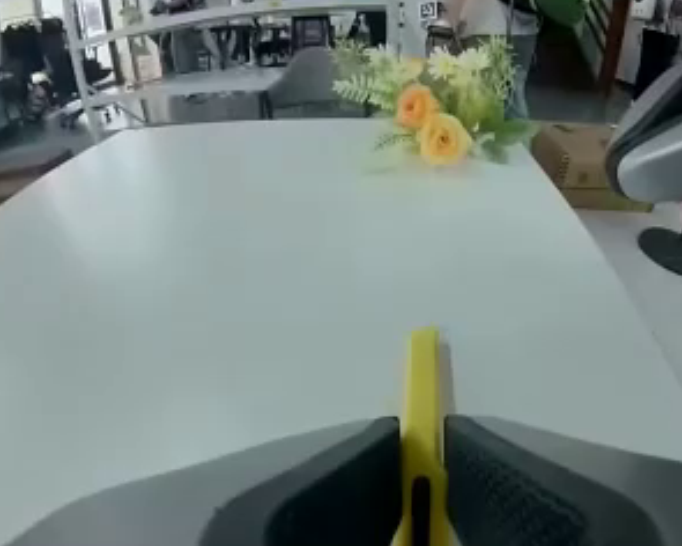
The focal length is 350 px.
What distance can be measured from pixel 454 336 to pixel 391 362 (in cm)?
3.2

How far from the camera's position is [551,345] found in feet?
0.465

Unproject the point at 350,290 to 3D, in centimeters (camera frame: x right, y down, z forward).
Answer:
(0.5, 0.9, 18.9)

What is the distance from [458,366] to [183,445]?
11.6 centimetres

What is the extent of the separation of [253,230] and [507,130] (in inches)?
10.08

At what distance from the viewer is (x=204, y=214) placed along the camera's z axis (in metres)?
0.275

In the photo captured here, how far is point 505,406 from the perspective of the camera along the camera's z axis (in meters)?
0.125

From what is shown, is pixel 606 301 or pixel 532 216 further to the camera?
pixel 532 216

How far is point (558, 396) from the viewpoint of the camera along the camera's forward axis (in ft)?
0.401

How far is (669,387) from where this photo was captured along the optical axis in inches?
4.27

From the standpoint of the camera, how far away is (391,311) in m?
0.173

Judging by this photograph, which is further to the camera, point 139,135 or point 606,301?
point 139,135

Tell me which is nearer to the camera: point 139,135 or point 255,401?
point 255,401

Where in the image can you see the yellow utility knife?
(424, 394)

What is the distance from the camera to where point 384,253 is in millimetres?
211

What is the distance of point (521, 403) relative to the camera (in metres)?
0.124

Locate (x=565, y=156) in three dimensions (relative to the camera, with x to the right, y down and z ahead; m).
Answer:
(1.137, -0.607, 1.484)

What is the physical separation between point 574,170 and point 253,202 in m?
1.771
